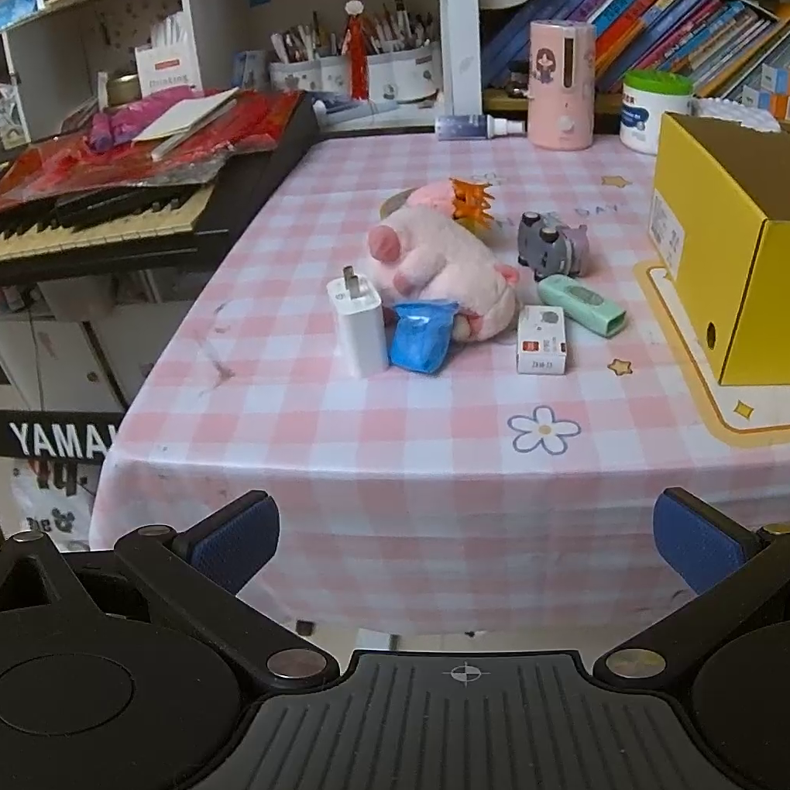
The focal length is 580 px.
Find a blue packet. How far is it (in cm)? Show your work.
Pixel: (422, 336)
Endpoints: (418, 372), (427, 300)
Apparent size = √((427 - 418)² + (372 - 300)²) = 73 px
Actual size ≈ 4.6 cm
Distance from the camera = focal length · actual size / apparent size = 580 · 4.6 / 73 = 36.5 cm
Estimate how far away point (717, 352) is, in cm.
35.4
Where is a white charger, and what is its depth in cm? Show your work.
Pixel: (356, 324)
Endpoints: (346, 265), (373, 374)
Apparent size = √((373 - 346)² + (374 - 265)²) = 112 px
Actual size ≈ 7.1 cm
Distance from the camera = focal length · actual size / apparent size = 580 · 7.1 / 112 = 36.8 cm
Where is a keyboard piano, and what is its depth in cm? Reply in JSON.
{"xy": [41, 208], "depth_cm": 60.0}
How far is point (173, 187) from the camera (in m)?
0.58
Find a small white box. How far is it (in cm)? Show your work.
Pixel: (542, 340)
Endpoints: (516, 340), (567, 340)
Apparent size = 567 - 516 = 51 px
Actual size ≈ 3.3 cm
Distance from the camera = focal length · actual size / apparent size = 580 · 3.3 / 51 = 37.5 cm
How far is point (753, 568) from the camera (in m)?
0.08
